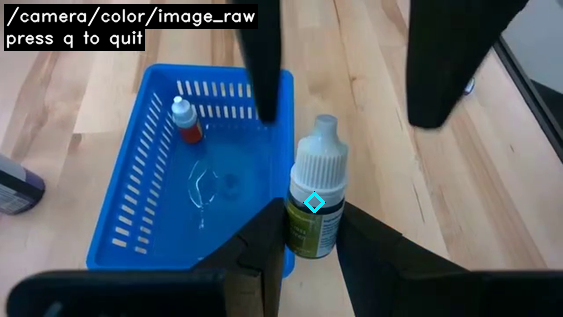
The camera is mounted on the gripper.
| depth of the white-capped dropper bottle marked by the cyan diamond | 3 inches |
